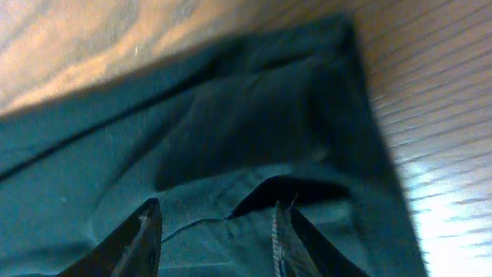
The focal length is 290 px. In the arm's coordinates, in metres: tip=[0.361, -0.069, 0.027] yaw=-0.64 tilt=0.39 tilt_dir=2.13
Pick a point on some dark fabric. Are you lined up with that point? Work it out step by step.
Dark fabric: pixel (248, 115)
Spot straight below the gripper: (245, 176)
Gap right in the image: about -0.001 m
Gap up in the image: about 0.027 m
Image right, in the arm's axes = (cos(yaw), sin(yaw)) = (cos(-0.64), sin(-0.64)) = (0.802, -0.597)
Image up, in the arm's axes = (-sin(yaw), cos(yaw)) = (0.597, 0.802)
Move = gap right * image right + gap up * image up = -0.001 * (0.802, -0.597) + 0.027 * (0.597, 0.802) = (0.015, 0.022) m
Goal = tip + move = (0.361, -0.069) + (0.015, 0.022) = (0.376, -0.047) m
Length of the move = sqrt(0.015^2 + 0.022^2) = 0.027 m
Lined up (within 0.02 m)? 0.027 >= 0.02, so no
